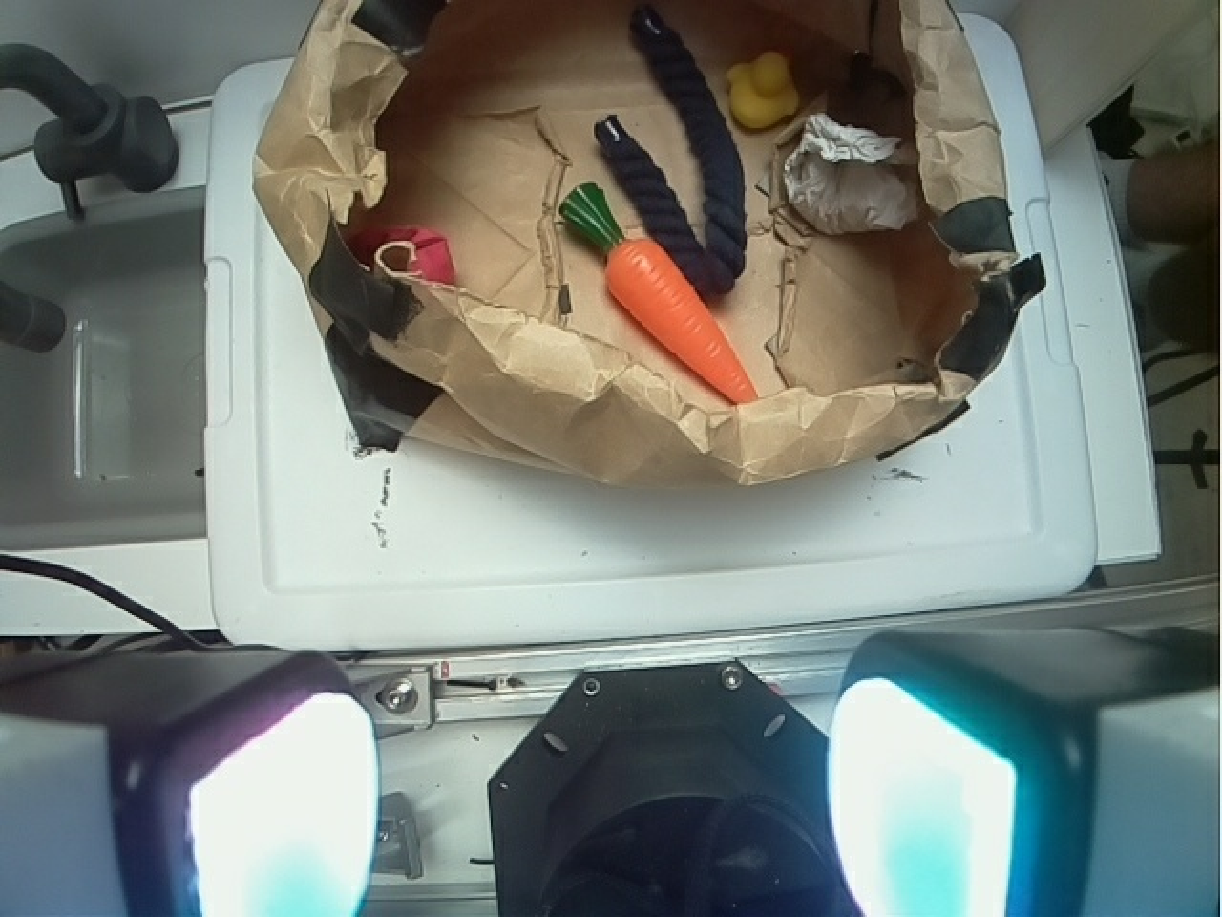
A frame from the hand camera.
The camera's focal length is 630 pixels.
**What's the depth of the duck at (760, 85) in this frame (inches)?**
Maybe 11 in.

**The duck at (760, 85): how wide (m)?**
That'd be about 0.03 m.

